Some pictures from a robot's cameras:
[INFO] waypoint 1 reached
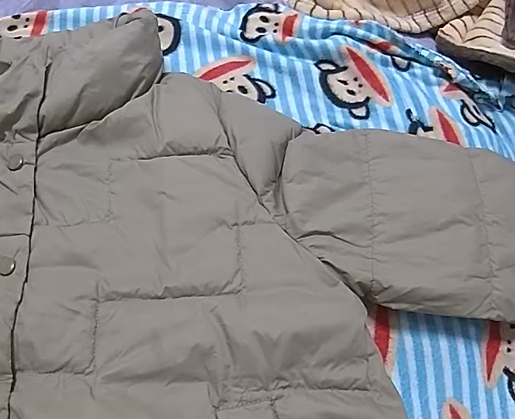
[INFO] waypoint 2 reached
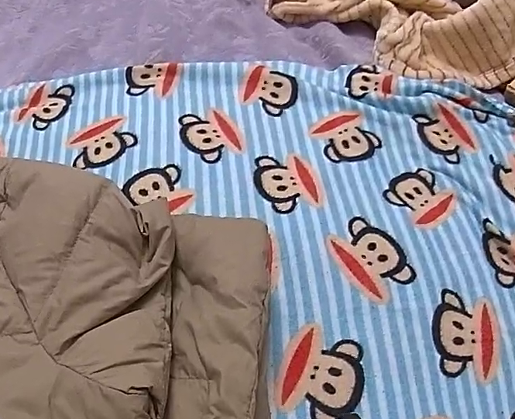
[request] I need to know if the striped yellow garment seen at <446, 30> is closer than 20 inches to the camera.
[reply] no
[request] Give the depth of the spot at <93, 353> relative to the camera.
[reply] 10.4 inches
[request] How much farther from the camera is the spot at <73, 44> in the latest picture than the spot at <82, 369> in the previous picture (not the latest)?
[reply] 15.6 inches
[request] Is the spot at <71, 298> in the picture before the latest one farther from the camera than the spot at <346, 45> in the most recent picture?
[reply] no
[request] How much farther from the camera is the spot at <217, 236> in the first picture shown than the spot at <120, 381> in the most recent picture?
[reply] 3.7 inches
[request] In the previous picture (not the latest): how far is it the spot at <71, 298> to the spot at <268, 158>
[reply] 7.5 inches
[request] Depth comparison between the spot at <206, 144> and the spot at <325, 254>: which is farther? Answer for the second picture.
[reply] the spot at <206, 144>
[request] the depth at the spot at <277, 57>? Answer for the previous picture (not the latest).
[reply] 19.1 inches
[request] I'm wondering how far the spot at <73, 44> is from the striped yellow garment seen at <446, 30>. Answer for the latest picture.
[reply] 21.8 inches
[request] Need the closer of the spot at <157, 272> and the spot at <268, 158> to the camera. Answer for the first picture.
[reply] the spot at <157, 272>
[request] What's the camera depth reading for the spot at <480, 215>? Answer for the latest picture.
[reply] 18.7 inches
